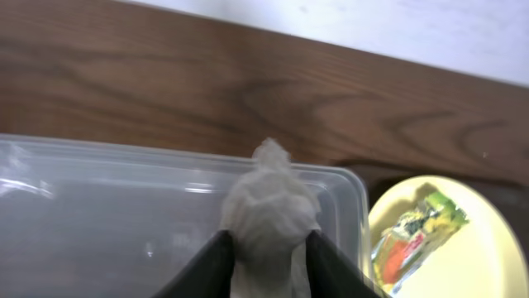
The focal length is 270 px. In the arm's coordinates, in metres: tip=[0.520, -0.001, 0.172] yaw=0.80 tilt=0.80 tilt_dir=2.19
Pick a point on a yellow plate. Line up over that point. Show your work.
Yellow plate: at (474, 267)
Going straight down, the gripper lands at: (263, 244)
Offset right in the image ~ 0.258 m
Offset up in the image ~ -0.025 m
Image right, in the arm's axes = (cos(yaw), sin(yaw)) = (cos(0.80), sin(0.80)) = (0.697, 0.717)
Image up, in the arm's axes = (-sin(yaw), cos(yaw)) = (-0.717, 0.697)
Move = offset right * image right + offset up * image up = 0.258 * (0.697, 0.717) + (-0.025) * (-0.717, 0.697) = (0.198, 0.168) m
New position = tip + move = (0.520, -0.001) + (0.198, 0.168) = (0.718, 0.167) m
Distance to move = sqrt(0.198**2 + 0.168**2) = 0.260 m
Lined up to begin with (within 0.02 m)? 0.260 >= 0.02, so no
